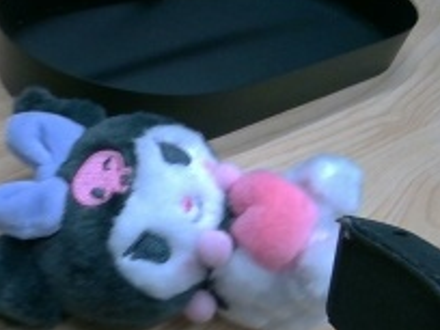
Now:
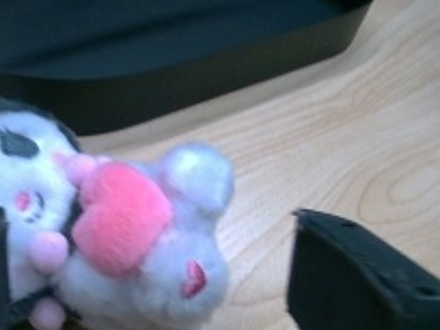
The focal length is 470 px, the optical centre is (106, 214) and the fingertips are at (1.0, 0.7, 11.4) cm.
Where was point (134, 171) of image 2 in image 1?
[284, 178]
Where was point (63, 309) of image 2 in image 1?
[216, 300]
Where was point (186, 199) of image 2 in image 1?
[327, 202]
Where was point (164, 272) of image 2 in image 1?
[321, 265]
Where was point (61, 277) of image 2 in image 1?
[225, 271]
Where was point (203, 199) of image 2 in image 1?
[342, 202]
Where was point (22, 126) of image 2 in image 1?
[176, 137]
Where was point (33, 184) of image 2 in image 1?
[193, 189]
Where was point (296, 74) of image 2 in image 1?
[348, 91]
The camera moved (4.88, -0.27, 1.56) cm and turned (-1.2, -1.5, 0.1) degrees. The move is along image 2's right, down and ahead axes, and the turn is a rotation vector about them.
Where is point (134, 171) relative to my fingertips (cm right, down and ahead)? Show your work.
Match in image 1: (284, 178)
Lens distortion: small
Without the rotation = (284, 178) rotated by (1.2, 1.5, -0.1) degrees = (298, 167)
Shift in x = 298 - 134 = 164 px
Pixels from centre = 298 - 106 = 192 px
Depth = (focal length * move right - pixels from centre * move ahead) / shift = (470 * 4.88 - 192 * 1.56) / 164 = (2293.6 - 299.52) / 164 = 1994.08 / 164 = 12.2 cm
Right of the camera = (x - centre x) * depth / focal length = (134 - 106) * 12.2 / 470 = 0.7 cm
Down from the camera = (y - centre y) * depth / focal length = (171 - 214) * 12.2 / 470 = -1.1 cm
From the fingertips = (right, down, depth) - fingertips = (0.7, -1.1, 12.2) - (1.0, 0.7, 11.4) = (-0.3, -1.8, 0.8) cm
If I closed now, would that point be between the fingertips? maybe
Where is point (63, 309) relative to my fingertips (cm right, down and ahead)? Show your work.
Match in image 1: (216, 300)
Lens distortion: small
Without the rotation = (216, 300) rotated by (1.2, 1.5, -0.1) degrees = (229, 290)
Shift in x = 229 - 63 = 166 px
Pixels from centre = 229 - 106 = 123 px
Depth = (focal length * move right - pixels from centre * move ahead) / shift = (470 * 4.88 - 123 * 1.56) / 166 = (2293.6 - 191.88) / 166 = 2101.72 / 166 = 12.7 cm
Right of the camera = (x - centre x) * depth / focal length = (63 - 106) * 12.7 / 470 = -1.2 cm
Down from the camera = (y - centre y) * depth / focal length = (309 - 214) * 12.7 / 470 = 2.6 cm
From the fingertips = (right, down, depth) - fingertips = (-1.2, 2.6, 12.7) - (1.0, 0.7, 11.4) = (-2.2, 1.9, 1.3) cm
If I closed now, would that point be between the fingertips? no
